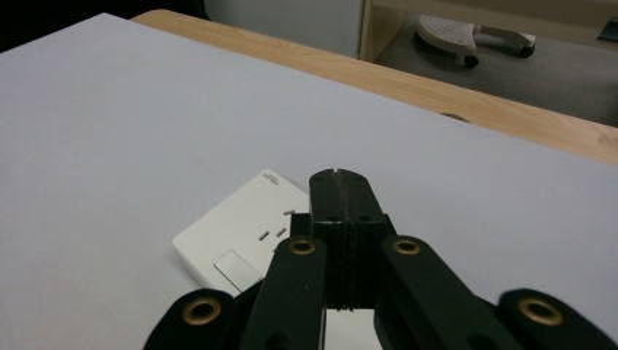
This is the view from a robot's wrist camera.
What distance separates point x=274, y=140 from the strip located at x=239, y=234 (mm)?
Approx. 118 mm.

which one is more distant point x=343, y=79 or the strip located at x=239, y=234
Point x=343, y=79.

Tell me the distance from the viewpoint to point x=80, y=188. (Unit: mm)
Approx. 256 mm.

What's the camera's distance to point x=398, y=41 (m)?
Approx. 1.705 m.

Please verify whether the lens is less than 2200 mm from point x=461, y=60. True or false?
True.

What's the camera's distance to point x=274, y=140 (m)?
Approx. 0.293 m.

